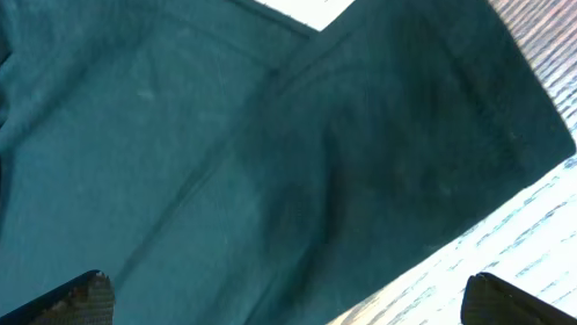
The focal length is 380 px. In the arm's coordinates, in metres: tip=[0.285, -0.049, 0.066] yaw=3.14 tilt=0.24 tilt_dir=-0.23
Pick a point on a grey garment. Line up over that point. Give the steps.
Grey garment: at (199, 149)
Where the gripper would land: (329, 172)
Error right in the picture ≈ -0.062 m
Error up in the picture ≈ 0.004 m
Picture right, in the arm's axes = (cos(yaw), sin(yaw)) = (cos(3.14), sin(3.14)) = (-1.000, 0.002)
Picture up, in the arm's axes = (-sin(yaw), cos(yaw)) = (-0.002, -1.000)
Move = error right · picture right + error up · picture up = -0.062 · (-1.000, 0.002) + 0.004 · (-0.002, -1.000) = (0.062, -0.004) m
Target = tip + move = (0.285, -0.049) + (0.062, -0.004) = (0.347, -0.053) m
Length of the move = √(0.062² + (-0.004)²) = 0.062 m
Lined up already (within 0.02 m)? 0.062 ≥ 0.02, so no
